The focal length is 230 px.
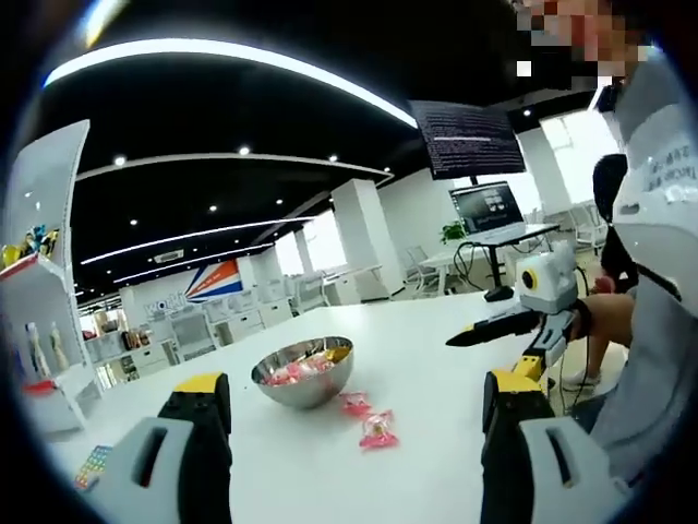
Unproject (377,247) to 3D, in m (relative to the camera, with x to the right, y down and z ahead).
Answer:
(0.415, -0.379, 4.568)

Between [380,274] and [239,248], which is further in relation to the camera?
[239,248]

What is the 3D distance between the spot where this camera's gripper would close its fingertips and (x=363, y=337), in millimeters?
571

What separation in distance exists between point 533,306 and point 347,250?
4748 mm

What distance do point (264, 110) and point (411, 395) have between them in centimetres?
294.4

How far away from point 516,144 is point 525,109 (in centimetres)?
369.3

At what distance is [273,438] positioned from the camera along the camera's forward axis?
278 mm

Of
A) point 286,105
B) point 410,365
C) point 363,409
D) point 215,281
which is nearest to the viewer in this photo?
point 363,409

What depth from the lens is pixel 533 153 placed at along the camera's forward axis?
3.134m

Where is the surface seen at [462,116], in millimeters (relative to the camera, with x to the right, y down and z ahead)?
(469, -663, 780)

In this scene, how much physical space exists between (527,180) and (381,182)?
3.417 meters

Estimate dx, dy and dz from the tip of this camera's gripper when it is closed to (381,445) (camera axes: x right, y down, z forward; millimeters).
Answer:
(34, 182, 106)

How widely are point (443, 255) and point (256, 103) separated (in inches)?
108.12

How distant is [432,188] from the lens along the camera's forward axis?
15.660ft

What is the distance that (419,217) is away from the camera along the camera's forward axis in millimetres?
5113

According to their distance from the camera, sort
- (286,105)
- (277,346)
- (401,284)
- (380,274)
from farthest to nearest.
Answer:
(401,284) > (380,274) > (286,105) > (277,346)

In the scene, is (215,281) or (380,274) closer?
(380,274)

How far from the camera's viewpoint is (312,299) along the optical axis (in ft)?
9.567

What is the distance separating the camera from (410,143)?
3881 millimetres

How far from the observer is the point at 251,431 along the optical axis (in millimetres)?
296

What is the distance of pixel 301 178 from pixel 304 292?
2516 mm

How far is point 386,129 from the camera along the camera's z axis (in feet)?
10.763

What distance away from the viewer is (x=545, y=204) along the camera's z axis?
3214 millimetres

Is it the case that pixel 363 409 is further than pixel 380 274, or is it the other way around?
pixel 380 274

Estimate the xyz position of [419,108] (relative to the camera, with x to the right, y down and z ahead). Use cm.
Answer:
(25.1, -63.4, 74.4)

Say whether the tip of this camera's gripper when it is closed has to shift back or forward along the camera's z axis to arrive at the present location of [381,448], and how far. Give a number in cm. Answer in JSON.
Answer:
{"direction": "forward", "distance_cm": 10.3}

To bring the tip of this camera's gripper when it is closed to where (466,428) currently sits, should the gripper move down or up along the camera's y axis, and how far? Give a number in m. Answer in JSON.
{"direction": "down", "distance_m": 0.153}
